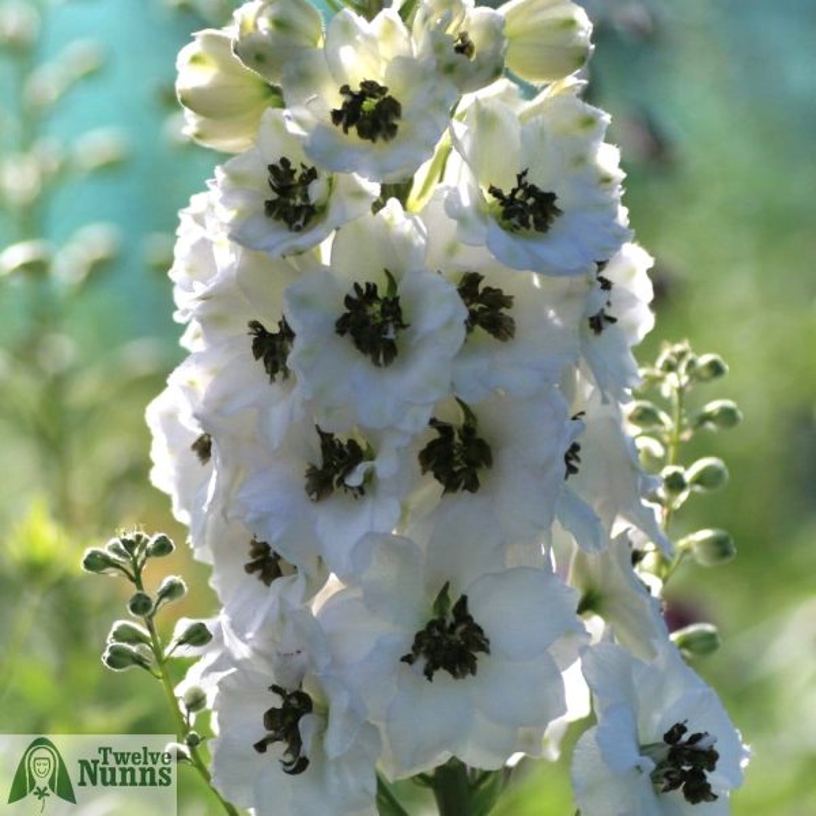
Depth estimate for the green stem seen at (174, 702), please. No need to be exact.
About 544 millimeters.
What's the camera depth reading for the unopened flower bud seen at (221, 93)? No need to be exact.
About 550 millimeters.
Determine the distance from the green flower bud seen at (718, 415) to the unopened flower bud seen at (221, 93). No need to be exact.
About 158 millimeters.
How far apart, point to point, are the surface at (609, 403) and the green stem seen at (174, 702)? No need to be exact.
About 122 millimeters.
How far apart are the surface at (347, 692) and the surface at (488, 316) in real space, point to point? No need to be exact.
About 90 millimeters.
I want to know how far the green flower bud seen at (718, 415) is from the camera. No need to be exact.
About 613 millimeters.
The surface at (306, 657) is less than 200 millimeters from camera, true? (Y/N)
N.
